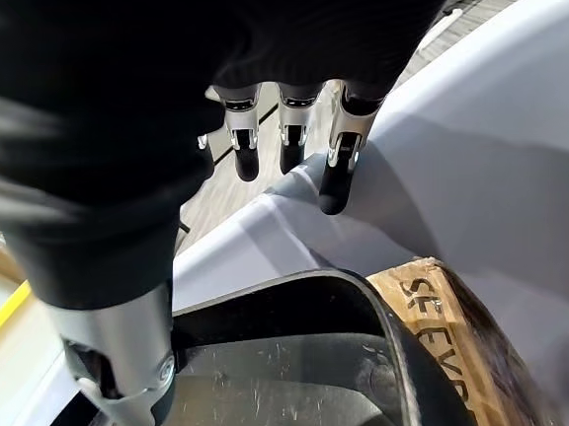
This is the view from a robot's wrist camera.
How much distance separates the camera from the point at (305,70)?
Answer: About 3.1in.
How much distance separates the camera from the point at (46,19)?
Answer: About 1.5in.
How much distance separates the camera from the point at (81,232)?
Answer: About 2.0in.
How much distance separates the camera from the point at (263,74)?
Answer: About 3.2in.
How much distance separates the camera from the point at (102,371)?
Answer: About 2.7in.
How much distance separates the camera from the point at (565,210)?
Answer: About 5.4in.
